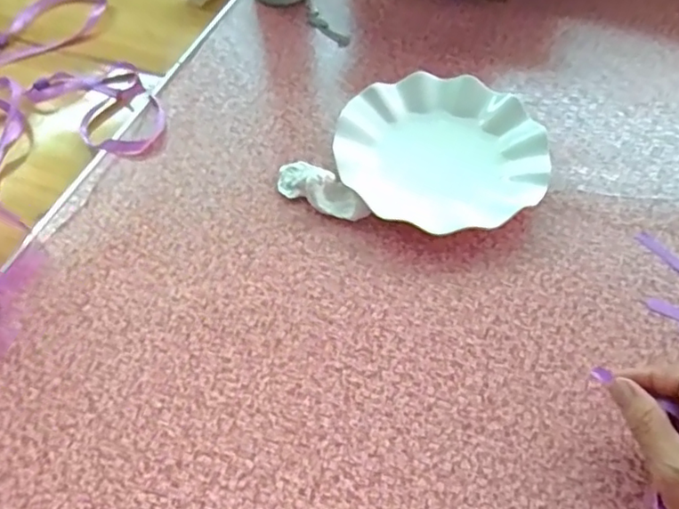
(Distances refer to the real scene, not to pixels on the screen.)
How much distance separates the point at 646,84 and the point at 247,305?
0.462m

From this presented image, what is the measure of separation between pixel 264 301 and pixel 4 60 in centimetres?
44.1

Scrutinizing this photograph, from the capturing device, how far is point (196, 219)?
19.36 inches

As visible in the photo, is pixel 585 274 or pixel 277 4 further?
pixel 277 4

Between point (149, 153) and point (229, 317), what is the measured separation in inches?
7.46

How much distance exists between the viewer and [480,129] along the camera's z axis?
0.527 meters

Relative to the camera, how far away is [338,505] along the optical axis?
359mm

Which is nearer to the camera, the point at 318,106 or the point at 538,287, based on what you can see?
the point at 538,287

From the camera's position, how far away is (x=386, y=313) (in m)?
0.435

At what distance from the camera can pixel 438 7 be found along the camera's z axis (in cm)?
65.2

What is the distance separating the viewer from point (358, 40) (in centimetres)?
62.1

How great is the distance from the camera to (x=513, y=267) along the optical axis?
0.455m

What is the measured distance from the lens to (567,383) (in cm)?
39.9

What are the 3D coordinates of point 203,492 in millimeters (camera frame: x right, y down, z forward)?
(-85, 149, 367)

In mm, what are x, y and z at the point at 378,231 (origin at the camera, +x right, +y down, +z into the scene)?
(33, -19, 476)

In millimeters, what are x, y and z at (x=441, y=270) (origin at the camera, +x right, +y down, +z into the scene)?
(82, 13, 455)

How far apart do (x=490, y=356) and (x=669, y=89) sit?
0.371 m

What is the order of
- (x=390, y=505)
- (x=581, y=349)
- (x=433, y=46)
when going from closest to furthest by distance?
1. (x=390, y=505)
2. (x=581, y=349)
3. (x=433, y=46)

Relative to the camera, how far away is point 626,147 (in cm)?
52.5

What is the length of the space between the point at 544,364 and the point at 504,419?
0.054 meters

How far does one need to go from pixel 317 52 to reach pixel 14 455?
452 mm

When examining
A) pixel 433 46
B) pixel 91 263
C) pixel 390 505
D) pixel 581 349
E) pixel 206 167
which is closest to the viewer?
pixel 390 505

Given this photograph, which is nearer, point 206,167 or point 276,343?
point 276,343
